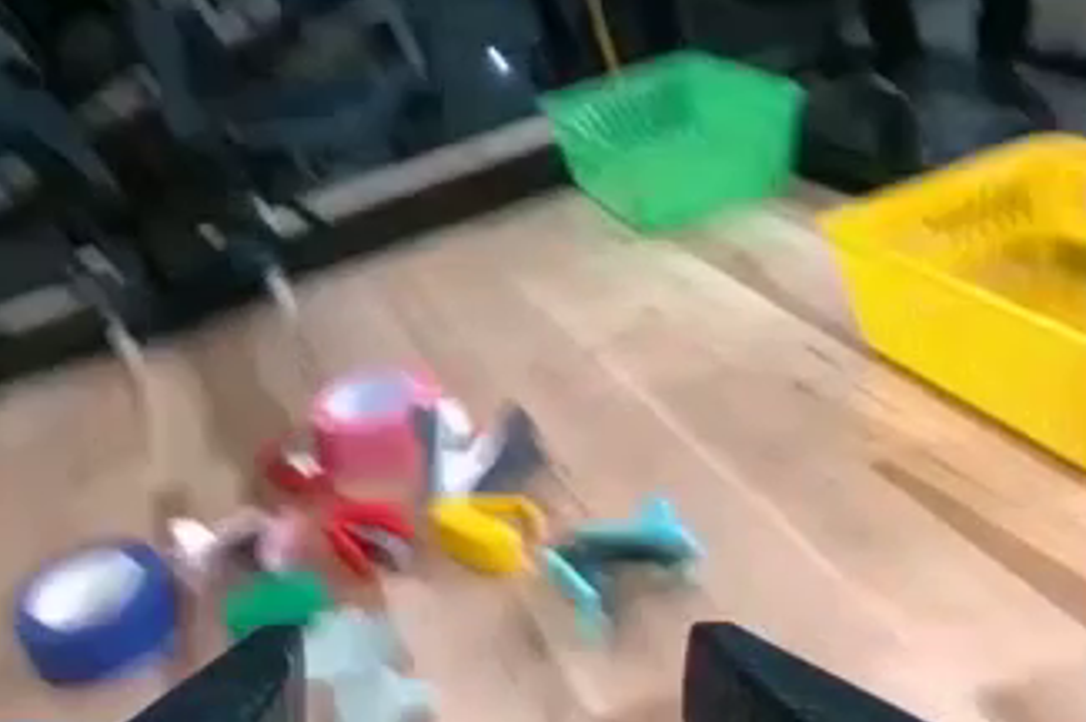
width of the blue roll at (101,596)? roughly 60 mm
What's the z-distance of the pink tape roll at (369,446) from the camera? roughly 476 mm
